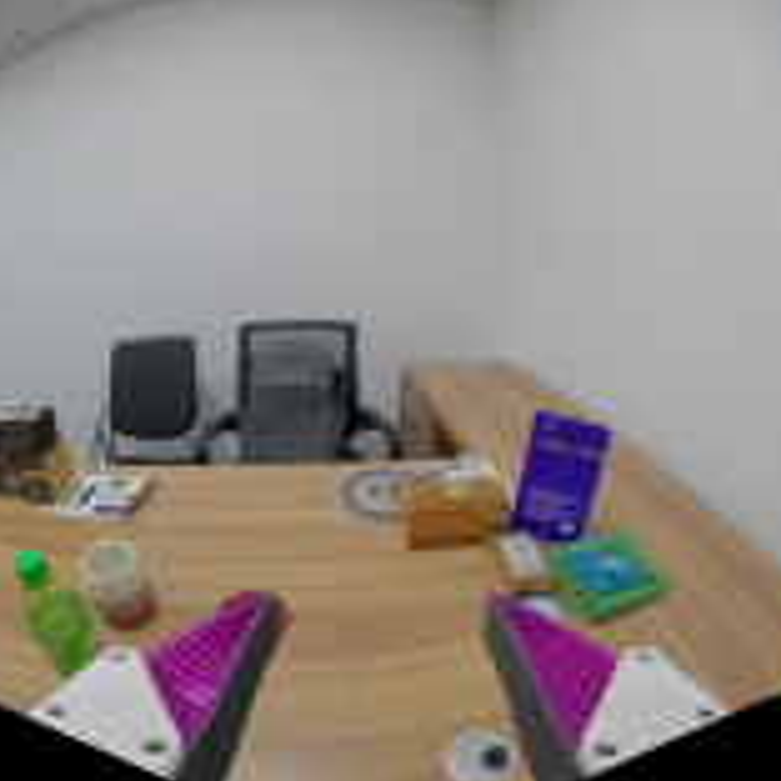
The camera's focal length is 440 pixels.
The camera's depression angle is 18°.
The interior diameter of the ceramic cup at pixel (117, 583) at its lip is 6.9 cm.
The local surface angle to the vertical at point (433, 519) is 1°.
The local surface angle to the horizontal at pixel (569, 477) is 82°.
